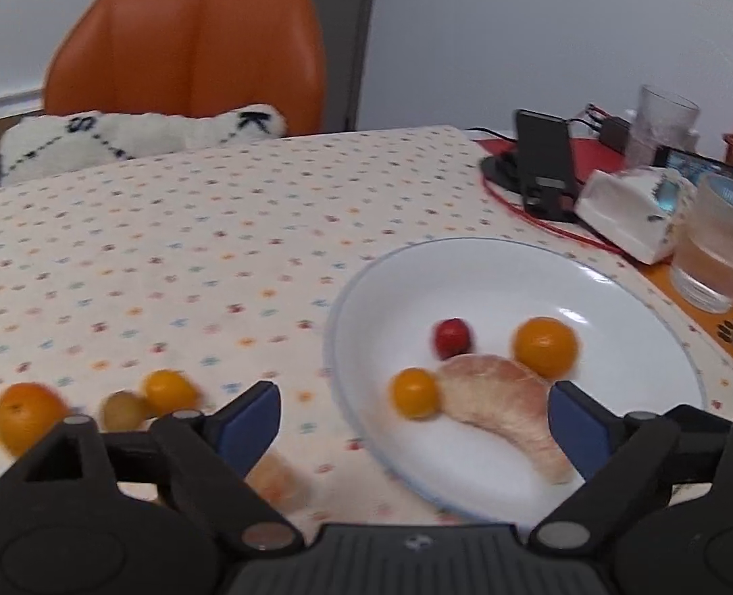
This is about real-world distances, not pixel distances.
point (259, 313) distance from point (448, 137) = 14.7 inches.
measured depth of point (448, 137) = 22.6 inches.
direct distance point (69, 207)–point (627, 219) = 19.1 inches.
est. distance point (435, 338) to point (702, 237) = 10.0 inches.
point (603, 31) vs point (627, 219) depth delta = 17.8 inches.
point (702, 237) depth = 13.4 inches.
